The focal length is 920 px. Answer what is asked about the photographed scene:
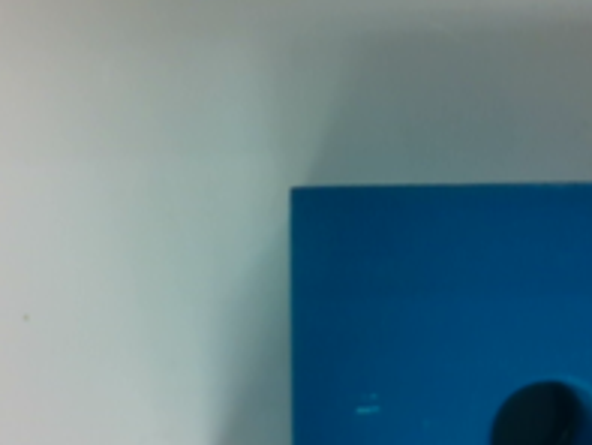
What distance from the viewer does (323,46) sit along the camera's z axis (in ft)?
0.507

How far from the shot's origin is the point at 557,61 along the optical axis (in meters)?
0.156

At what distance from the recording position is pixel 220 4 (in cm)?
15.4

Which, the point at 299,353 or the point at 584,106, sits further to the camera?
the point at 584,106

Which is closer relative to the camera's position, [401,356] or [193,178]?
[401,356]

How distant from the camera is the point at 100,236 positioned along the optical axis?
0.499 ft

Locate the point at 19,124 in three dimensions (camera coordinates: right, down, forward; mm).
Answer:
(-45, -16, 152)

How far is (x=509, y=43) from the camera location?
0.156m

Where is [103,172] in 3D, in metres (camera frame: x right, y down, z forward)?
(-0.032, -0.008, 0.152)

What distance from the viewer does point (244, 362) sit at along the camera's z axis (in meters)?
0.152

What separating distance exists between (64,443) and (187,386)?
2.2 centimetres

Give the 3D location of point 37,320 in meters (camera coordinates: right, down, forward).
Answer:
(-0.042, 0.016, 0.151)

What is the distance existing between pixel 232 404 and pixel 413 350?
41mm

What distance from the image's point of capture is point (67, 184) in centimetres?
15.2

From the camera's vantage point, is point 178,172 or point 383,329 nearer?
point 383,329

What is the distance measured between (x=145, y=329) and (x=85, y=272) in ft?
0.044

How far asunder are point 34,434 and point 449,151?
8.3 centimetres

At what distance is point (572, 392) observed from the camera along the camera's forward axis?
0.129 m

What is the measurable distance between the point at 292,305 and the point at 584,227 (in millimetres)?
41

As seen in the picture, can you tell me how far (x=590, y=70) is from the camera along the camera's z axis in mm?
156

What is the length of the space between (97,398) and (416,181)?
0.064 m
